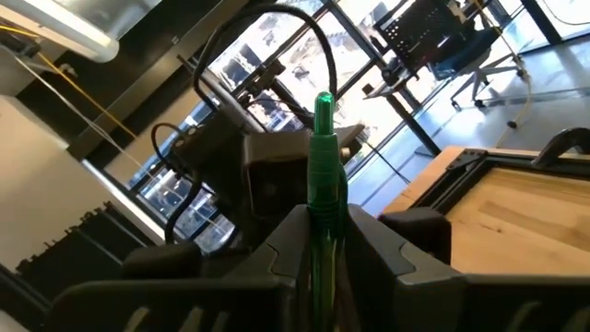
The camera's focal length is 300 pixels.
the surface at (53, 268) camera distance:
258.5 centimetres.
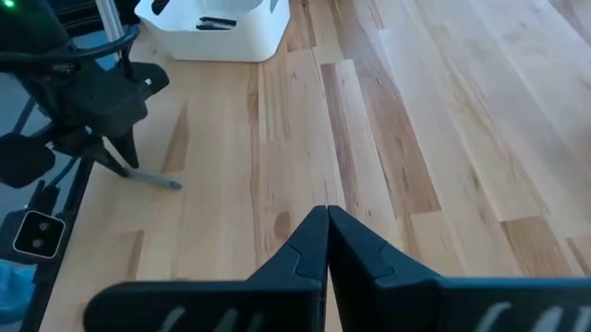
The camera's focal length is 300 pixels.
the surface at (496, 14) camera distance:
39.6 centimetres.
